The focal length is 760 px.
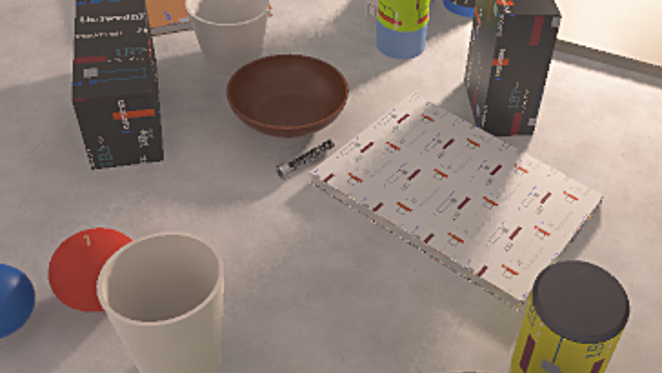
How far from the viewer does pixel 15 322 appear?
2.103 ft

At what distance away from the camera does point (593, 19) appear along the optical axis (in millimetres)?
983

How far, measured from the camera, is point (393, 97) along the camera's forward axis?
867mm

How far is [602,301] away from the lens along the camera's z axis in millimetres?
537

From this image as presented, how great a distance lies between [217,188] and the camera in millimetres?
771

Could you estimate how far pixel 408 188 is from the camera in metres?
0.749

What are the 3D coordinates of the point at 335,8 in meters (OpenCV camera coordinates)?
(0.007, -0.228, 0.988)

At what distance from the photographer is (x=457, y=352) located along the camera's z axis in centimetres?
63.9

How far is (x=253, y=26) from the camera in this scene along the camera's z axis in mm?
839
